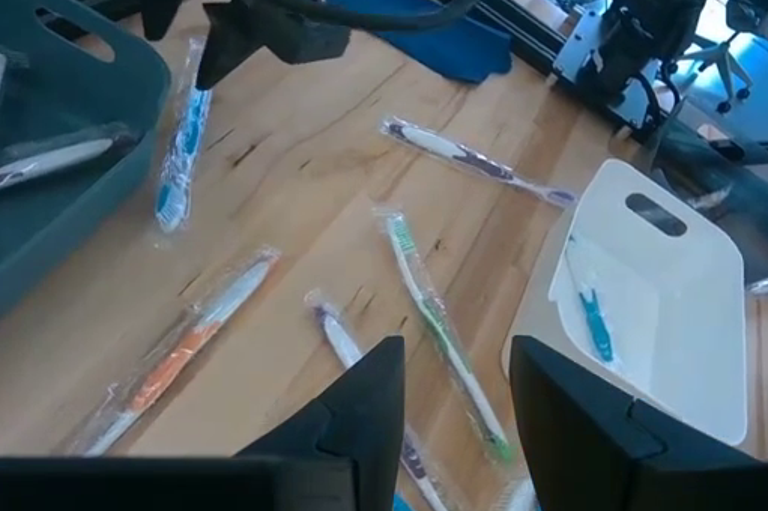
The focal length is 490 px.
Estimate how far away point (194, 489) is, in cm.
3.4
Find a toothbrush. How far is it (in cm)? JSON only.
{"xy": [396, 224], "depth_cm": 36.5}
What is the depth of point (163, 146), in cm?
32.9
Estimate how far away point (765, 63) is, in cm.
354.1
